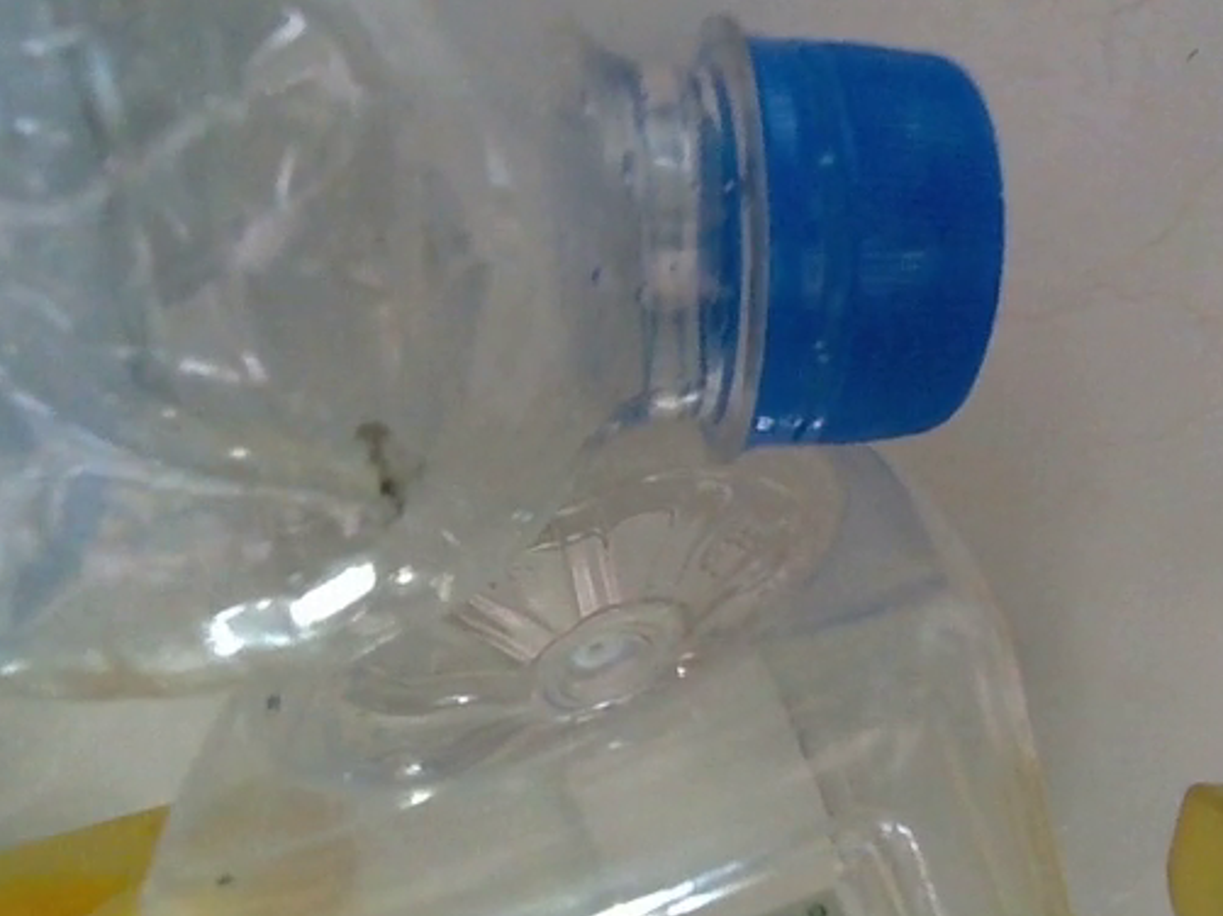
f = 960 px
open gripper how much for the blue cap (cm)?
1.6 cm
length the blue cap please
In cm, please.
2.7 cm
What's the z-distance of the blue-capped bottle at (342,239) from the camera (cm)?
6.9 cm
